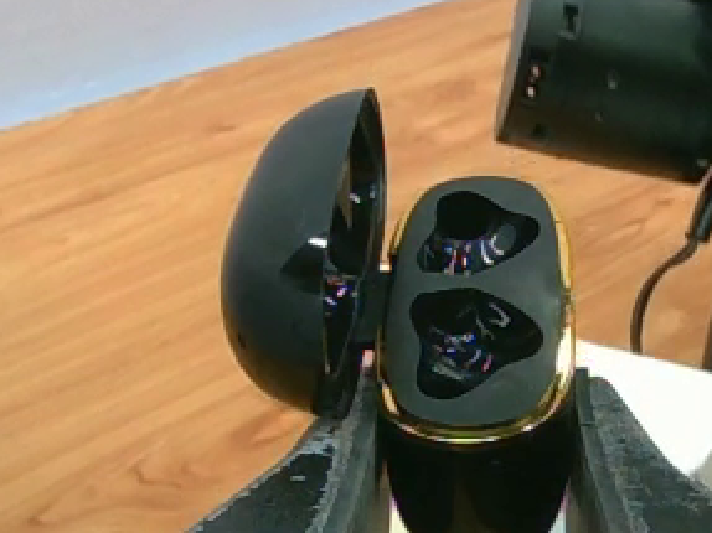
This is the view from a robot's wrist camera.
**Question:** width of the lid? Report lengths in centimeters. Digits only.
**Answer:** 1.8

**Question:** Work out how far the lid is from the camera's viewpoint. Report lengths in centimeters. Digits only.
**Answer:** 11.8

